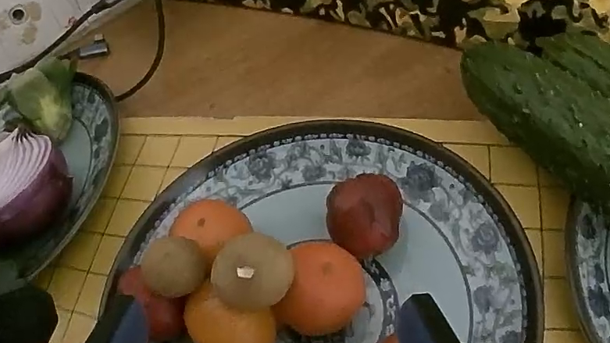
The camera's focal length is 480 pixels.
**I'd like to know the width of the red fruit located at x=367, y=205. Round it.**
approx. 3cm

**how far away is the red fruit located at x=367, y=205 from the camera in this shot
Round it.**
approx. 17cm

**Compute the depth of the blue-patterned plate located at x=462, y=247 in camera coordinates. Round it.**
approx. 18cm

